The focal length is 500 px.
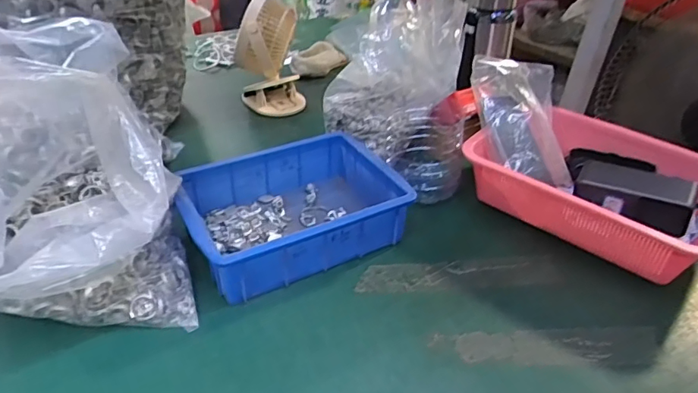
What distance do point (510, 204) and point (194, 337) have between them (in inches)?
15.79

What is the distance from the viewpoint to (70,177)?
0.557 metres

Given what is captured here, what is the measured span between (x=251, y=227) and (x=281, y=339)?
0.166 meters

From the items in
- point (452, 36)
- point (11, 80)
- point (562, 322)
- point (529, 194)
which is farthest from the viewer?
point (452, 36)

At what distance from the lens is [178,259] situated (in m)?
0.528

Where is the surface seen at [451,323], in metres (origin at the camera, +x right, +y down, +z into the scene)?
(0.106, 0.132, 0.513)

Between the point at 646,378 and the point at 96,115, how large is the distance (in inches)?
22.43

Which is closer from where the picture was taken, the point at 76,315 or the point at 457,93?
the point at 76,315

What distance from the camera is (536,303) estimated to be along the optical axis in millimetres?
541

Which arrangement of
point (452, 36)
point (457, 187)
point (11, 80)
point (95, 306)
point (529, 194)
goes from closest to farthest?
point (11, 80)
point (95, 306)
point (529, 194)
point (457, 187)
point (452, 36)

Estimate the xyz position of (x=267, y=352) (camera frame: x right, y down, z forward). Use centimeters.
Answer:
(-7.7, 14.7, 46.8)

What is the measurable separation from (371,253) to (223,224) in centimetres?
18.2

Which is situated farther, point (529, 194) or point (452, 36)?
point (452, 36)

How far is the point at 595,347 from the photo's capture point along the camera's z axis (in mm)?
486

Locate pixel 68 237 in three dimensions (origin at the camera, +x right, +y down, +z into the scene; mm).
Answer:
(-235, 35, 415)

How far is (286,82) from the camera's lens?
87.4 cm

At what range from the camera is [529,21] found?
179.6 centimetres

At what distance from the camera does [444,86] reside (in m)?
0.771

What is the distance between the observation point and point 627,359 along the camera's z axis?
1.565ft

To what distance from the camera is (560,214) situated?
0.577m

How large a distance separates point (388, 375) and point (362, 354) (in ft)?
0.106

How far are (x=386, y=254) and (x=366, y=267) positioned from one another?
0.105ft

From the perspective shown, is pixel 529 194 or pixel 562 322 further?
pixel 529 194
